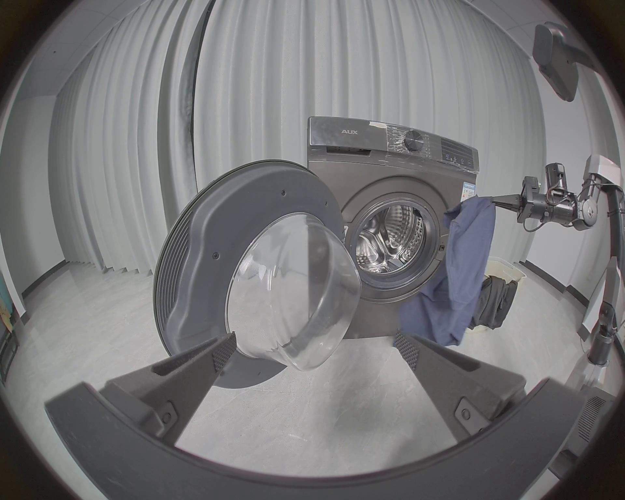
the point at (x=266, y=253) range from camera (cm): 22.3
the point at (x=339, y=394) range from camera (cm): 48.2
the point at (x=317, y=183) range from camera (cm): 30.0
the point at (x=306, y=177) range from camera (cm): 27.1
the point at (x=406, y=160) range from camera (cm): 40.9
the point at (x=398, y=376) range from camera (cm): 52.2
